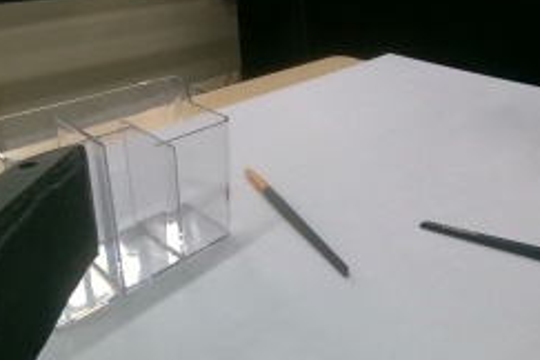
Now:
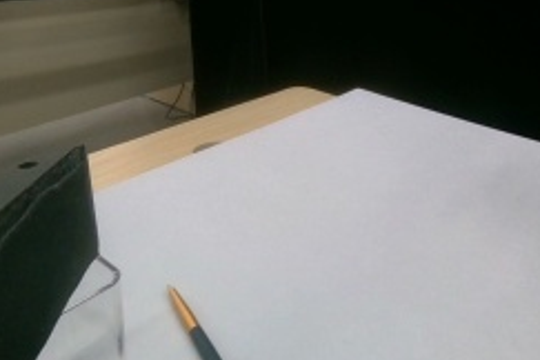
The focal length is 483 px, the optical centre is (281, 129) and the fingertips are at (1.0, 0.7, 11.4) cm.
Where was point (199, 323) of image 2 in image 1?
[269, 185]
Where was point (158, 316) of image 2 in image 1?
[241, 185]
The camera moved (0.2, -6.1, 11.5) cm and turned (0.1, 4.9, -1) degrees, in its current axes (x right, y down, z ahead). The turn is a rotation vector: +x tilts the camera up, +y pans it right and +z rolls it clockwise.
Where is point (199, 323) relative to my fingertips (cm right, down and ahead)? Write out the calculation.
Same point in image 1: (269, 185)
Lens distortion: small
With the camera's turn undone = (269, 185) rotated by (-0.1, -4.9, 1) degrees = (226, 186)
Shift in y = 186 − 323 = -137 px
Pixels from centre = 186 − 129 = 57 px
Depth = (focal length × move down − pixels from centre × move ahead) / shift = (483 × (-6.1) − 57 × 11.5) / (-137) = (-2946.3 − 655.5) / (-137) = -3601.8 / (-137) = 26.3 cm
Right of the camera = (x − centre x) × depth / focal length = (199 − 281) × 26.3 / 483 = -4.5 cm
Down from the camera = (y − centre y) × depth / focal length = (323 − 129) × 26.3 / 483 = 10.6 cm
Offset = (right, down, depth) − fingertips = (-4.5, 10.6, 26.3) − (1.0, 0.7, 11.4) = (-5.5, 9.9, 14.9) cm
If I closed now, would that point be between the fingertips? no
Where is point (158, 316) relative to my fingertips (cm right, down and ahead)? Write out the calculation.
Same point in image 1: (241, 185)
Lens distortion: small
With the camera's turn undone = (241, 185) rotated by (-0.1, -4.9, 1) degrees = (198, 185)
Shift in y = 185 − 316 = -131 px
Pixels from centre = 185 − 129 = 56 px
Depth = (focal length × move down − pixels from centre × move ahead) / shift = (483 × (-6.1) − 56 × 11.5) / (-131) = (-2946.3 − 644) / (-131) = -3590.3 / (-131) = 27.4 cm
Right of the camera = (x − centre x) × depth / focal length = (158 − 281) × 27.4 / 483 = -7.0 cm
Down from the camera = (y − centre y) × depth / focal length = (316 − 129) × 27.4 / 483 = 10.6 cm
Offset = (right, down, depth) − fingertips = (-7.0, 10.6, 27.4) − (1.0, 0.7, 11.4) = (-8.0, 9.9, 16.0) cm
If I closed now, would that point be between the fingertips? no
